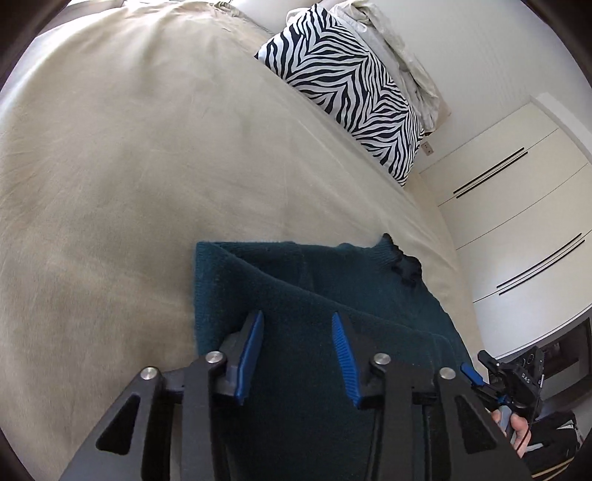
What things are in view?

bed, dark teal garment, zebra-striped pillow, pale cloth, white cabinets, grippers, part of a hand

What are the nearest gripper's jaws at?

dark teal fabric, with the jaws open

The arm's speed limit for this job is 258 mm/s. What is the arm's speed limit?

258 mm/s

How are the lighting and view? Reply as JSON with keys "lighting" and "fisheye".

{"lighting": "soft indoor light", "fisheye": true}

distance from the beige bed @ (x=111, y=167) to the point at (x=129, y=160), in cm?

about 1.3 centimetres

